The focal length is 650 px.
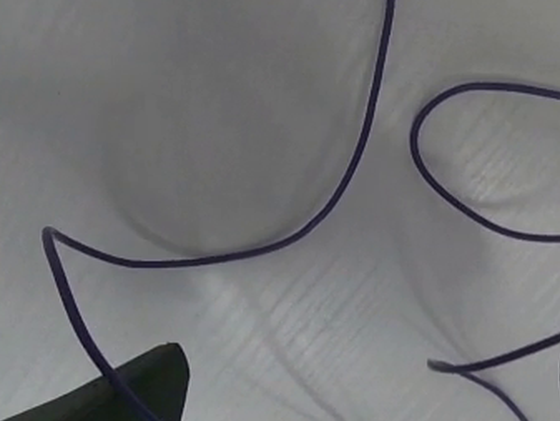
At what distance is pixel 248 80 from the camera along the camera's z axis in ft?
0.505

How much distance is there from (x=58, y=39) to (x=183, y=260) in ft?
0.182

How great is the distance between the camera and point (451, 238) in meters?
0.165

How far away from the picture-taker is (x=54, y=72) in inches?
6.03

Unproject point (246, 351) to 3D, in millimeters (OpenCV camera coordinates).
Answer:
(-9, 38, 174)

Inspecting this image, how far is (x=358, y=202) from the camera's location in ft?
0.533

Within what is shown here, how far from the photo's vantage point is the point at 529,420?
0.183 m

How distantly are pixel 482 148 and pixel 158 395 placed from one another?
0.095 m

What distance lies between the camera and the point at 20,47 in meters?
0.152

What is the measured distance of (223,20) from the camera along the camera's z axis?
0.150 metres

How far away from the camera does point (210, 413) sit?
17.9cm

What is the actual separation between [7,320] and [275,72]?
9.0 centimetres

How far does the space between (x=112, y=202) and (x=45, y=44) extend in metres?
0.036

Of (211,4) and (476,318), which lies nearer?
(211,4)

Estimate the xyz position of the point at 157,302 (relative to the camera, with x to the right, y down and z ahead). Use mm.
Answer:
(-31, 23, 169)

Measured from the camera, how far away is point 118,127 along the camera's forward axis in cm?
15.7

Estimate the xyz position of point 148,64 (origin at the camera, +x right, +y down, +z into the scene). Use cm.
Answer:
(-2.8, -3.2, 15.3)

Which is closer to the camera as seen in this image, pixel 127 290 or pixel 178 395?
pixel 178 395

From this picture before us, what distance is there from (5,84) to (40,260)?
0.041m

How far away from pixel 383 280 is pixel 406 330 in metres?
0.017

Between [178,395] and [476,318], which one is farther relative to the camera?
[476,318]
